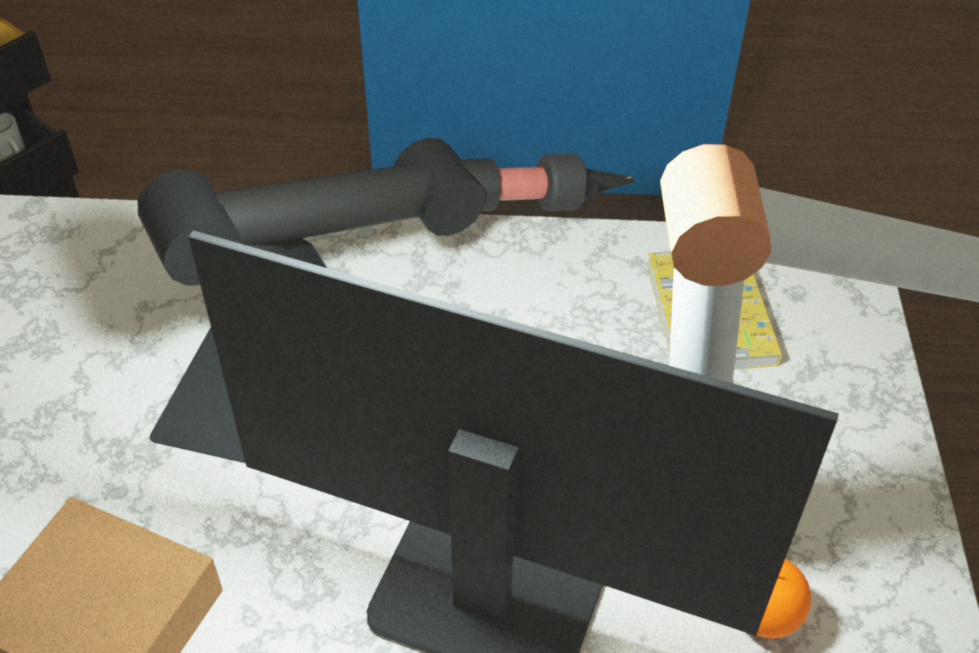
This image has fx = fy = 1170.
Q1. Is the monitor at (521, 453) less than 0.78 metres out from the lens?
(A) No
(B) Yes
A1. (A) No

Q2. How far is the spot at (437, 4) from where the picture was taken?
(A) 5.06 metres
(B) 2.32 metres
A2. (B) 2.32 metres

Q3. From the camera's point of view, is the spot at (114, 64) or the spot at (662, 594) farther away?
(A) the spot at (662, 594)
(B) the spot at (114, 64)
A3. (B) the spot at (114, 64)

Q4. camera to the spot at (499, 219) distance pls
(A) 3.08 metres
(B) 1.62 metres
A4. (B) 1.62 metres

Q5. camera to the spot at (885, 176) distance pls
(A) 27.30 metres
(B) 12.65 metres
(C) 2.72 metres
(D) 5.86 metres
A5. (C) 2.72 metres

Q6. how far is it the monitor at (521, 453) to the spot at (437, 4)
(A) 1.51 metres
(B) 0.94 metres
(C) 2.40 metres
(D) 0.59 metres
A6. (A) 1.51 metres

